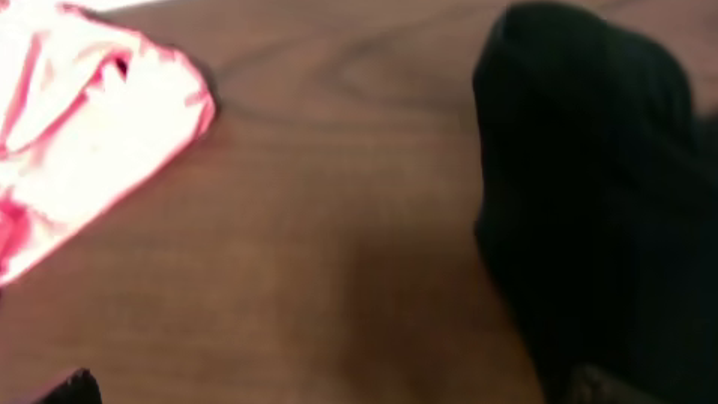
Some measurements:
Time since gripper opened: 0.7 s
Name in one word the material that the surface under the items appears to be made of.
Wood
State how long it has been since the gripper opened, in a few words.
0.7 seconds
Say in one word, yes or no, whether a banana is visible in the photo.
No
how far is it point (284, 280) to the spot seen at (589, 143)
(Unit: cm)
The distance is about 15.6 cm.
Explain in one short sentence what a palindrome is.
A palindrome is a word or phrase that reads the same forwards and backwards.
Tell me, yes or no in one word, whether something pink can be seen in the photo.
Yes
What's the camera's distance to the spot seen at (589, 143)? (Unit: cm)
Its depth is about 23.2 cm.
